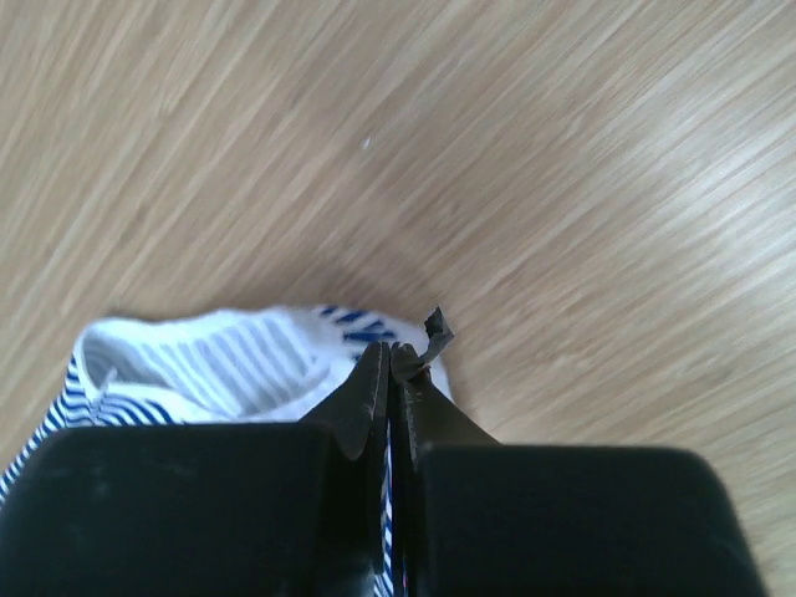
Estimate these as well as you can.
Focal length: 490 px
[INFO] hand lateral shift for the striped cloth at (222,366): Left 0.080 m.
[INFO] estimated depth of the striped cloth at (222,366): 0.225 m.
